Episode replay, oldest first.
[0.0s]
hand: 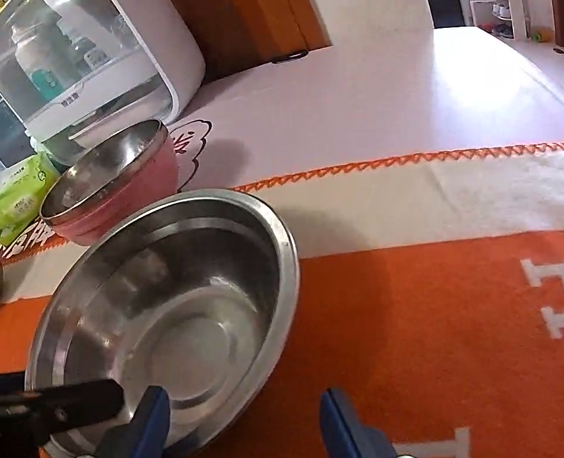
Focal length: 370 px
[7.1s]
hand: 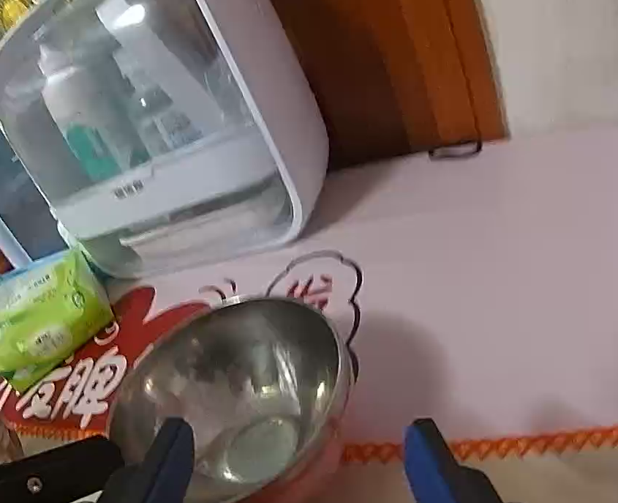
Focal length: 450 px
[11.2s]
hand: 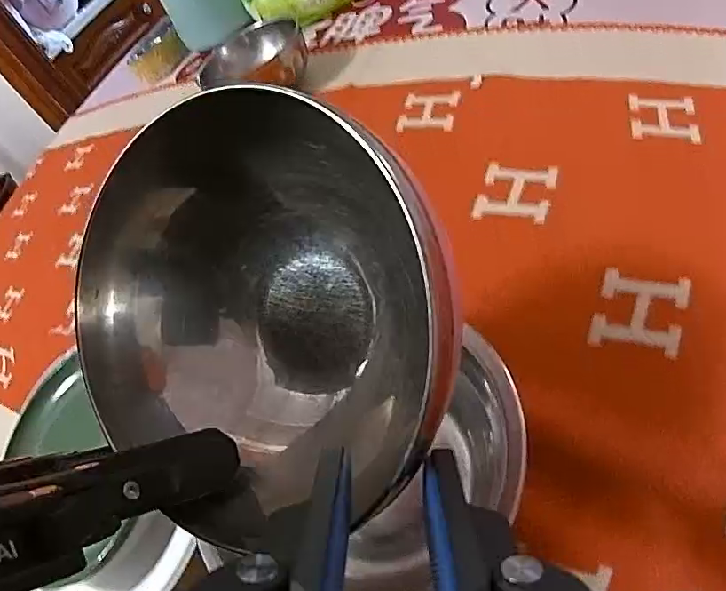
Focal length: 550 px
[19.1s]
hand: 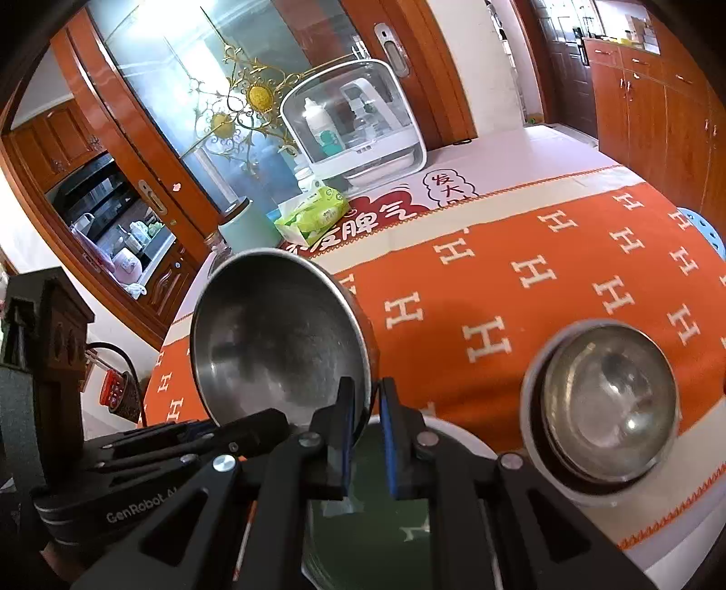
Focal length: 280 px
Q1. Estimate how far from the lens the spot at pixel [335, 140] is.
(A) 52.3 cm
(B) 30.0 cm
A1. (A) 52.3 cm

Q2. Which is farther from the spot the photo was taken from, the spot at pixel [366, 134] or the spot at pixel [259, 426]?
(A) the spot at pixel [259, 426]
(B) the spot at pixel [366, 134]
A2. (B) the spot at pixel [366, 134]

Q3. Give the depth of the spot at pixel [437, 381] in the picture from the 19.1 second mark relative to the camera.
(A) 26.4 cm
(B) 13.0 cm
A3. (A) 26.4 cm

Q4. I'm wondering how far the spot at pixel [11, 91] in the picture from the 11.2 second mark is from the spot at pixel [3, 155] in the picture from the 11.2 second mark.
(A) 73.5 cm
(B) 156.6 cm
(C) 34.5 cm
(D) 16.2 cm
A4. (C) 34.5 cm

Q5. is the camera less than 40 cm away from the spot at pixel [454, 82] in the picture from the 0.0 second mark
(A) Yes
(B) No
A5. (A) Yes

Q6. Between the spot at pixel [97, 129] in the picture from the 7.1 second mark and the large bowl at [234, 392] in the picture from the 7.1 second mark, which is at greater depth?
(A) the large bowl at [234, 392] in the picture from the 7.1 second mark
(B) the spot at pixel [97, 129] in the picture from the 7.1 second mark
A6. (B) the spot at pixel [97, 129] in the picture from the 7.1 second mark

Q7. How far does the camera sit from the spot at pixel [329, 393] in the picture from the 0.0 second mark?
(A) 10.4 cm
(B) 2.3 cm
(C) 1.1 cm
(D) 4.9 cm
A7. (A) 10.4 cm

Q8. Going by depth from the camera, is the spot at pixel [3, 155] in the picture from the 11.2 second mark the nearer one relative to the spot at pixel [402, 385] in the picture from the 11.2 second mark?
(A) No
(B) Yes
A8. (A) No

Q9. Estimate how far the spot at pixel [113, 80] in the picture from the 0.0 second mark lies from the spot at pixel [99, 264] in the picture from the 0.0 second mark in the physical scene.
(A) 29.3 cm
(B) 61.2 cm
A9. (A) 29.3 cm

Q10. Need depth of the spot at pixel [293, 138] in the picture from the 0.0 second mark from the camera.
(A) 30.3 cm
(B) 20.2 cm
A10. (A) 30.3 cm

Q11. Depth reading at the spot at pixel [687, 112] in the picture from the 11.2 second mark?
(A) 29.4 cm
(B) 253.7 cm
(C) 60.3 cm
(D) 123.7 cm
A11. (A) 29.4 cm

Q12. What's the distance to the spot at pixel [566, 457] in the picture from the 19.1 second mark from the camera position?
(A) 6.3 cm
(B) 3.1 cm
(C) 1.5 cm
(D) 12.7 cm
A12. (D) 12.7 cm

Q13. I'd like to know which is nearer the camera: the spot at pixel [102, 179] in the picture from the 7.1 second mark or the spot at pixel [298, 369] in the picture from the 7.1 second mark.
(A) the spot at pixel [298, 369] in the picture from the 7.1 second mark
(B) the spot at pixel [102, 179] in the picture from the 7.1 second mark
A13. (A) the spot at pixel [298, 369] in the picture from the 7.1 second mark

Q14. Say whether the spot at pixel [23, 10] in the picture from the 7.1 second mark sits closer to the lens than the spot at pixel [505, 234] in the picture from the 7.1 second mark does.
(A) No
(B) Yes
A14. (A) No

